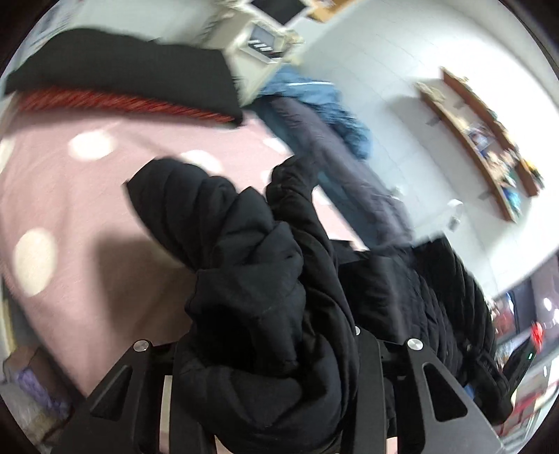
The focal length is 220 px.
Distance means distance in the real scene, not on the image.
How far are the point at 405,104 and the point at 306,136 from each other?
108.3 cm

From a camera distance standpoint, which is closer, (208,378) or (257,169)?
(208,378)

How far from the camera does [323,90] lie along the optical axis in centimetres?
141.0

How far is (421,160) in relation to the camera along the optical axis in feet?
4.439

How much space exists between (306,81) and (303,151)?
66.5 centimetres

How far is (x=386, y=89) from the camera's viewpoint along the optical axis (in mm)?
1432

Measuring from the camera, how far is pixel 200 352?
66 millimetres

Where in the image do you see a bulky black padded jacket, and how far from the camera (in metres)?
(252, 279), 0.074 metres

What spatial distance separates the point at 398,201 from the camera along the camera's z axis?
130.8cm

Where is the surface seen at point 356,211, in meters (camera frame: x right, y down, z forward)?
(0.387, -0.119, 1.029)

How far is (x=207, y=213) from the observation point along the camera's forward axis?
10.5 cm

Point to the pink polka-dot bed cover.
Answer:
(70,210)

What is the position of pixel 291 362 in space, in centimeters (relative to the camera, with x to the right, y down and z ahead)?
(0.4, 4.2, 6.2)

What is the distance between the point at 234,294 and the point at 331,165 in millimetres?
1136

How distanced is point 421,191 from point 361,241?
0.852 meters

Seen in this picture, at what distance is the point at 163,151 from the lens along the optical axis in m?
0.312

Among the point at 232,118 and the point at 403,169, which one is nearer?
the point at 232,118

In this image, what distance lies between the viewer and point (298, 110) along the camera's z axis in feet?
4.035

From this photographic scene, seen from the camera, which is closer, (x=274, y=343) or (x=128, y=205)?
(x=274, y=343)
